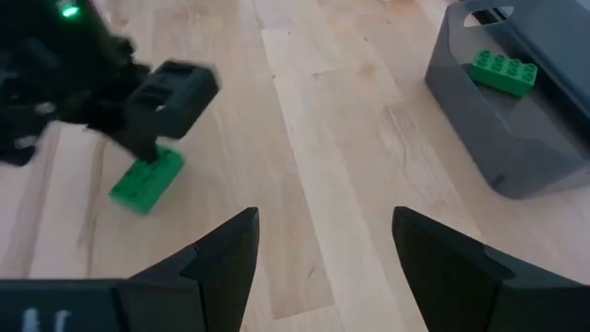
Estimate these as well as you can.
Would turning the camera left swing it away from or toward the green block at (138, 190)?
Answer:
toward
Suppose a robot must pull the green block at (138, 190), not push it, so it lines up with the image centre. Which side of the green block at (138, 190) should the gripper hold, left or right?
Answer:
right
